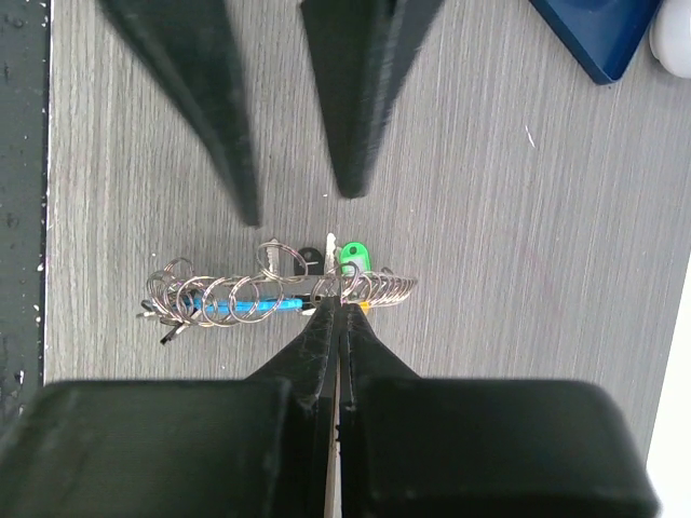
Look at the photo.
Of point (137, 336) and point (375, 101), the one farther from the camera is point (137, 336).
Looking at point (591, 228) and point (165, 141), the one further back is point (591, 228).
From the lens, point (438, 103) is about 34.3 cm away.
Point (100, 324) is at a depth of 26.2 cm.
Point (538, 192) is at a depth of 40.7 cm.
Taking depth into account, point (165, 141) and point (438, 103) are 21.1 cm apart.
